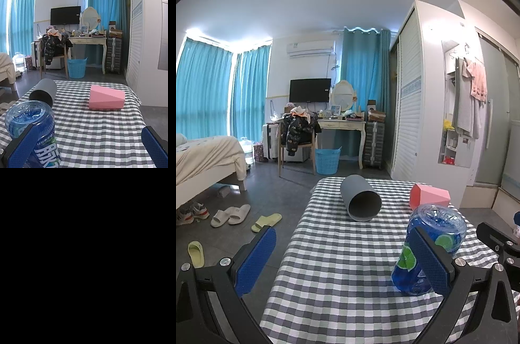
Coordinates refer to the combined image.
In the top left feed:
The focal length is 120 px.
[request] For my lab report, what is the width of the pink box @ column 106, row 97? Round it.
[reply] Close to 6 centimeters.
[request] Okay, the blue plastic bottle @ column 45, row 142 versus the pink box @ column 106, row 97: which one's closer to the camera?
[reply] The nearer one is the blue plastic bottle.
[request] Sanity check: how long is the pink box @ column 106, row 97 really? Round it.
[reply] About 10 centimeters, I think.
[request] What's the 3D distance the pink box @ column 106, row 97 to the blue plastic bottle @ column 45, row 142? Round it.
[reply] ~22 centimeters
